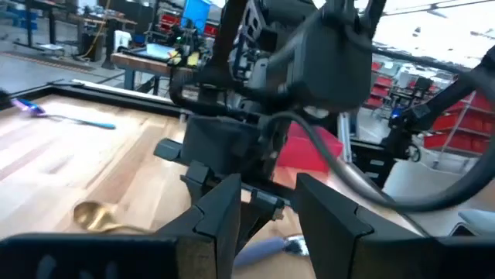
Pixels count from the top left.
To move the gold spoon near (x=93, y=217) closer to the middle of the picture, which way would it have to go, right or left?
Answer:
right
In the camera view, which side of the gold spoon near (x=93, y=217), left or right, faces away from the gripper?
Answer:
left
